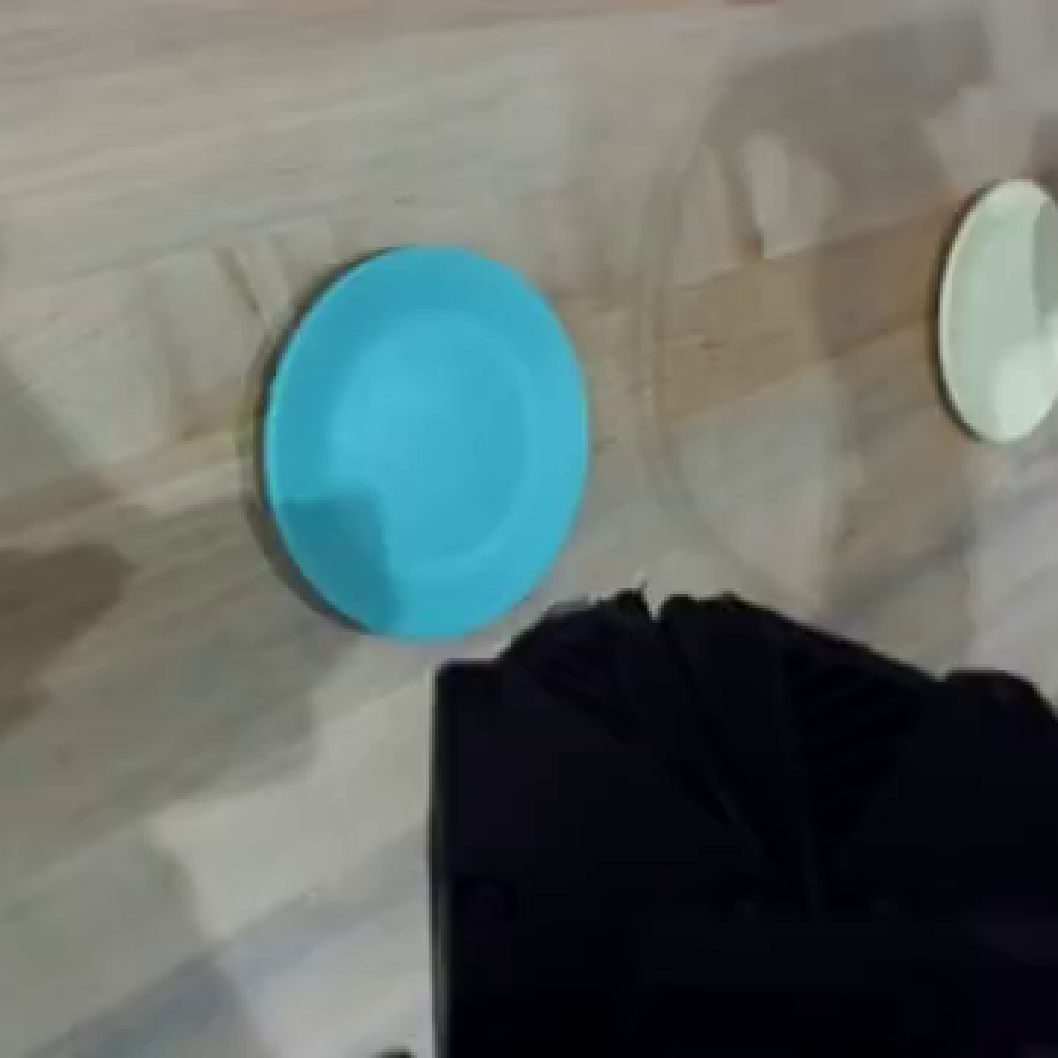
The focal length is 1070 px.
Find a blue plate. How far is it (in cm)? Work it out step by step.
Location: (427, 401)
Edge pixels: (424, 248), (424, 636)
Span in pixels = 636 - 248 = 388 px
Actual span ≈ 11.3 cm
Distance from the camera = focal length · actual span / span in pixels = 1070 · 11.3 / 388 = 31.2 cm
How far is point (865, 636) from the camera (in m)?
0.459
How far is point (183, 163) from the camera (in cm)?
27.1
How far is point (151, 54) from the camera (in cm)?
26.3
